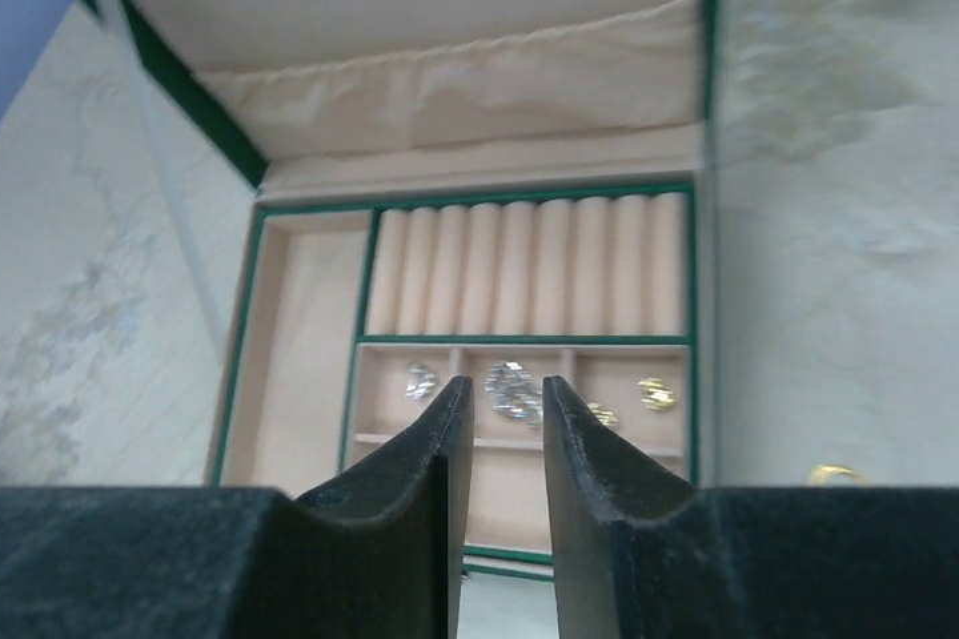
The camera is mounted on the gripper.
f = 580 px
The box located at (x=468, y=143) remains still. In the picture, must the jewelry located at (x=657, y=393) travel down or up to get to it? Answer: up
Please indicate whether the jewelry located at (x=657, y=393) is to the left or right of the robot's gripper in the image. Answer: right
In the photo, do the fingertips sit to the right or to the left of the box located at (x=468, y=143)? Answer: right
